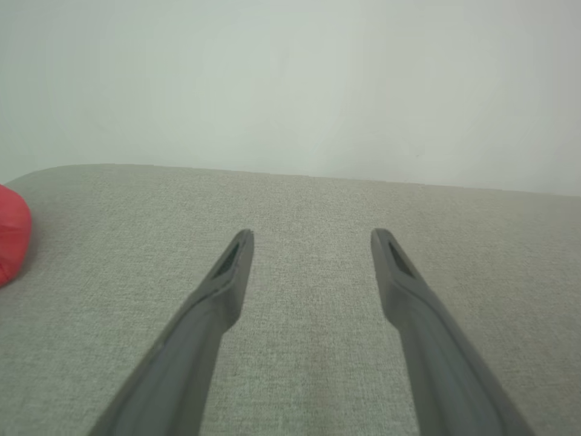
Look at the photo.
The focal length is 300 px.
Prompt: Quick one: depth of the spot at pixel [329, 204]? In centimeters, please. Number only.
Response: 31.3

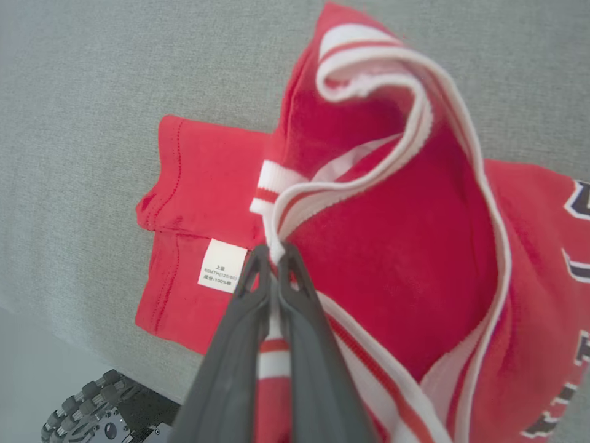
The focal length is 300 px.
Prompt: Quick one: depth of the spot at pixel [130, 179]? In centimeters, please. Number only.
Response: 24.0

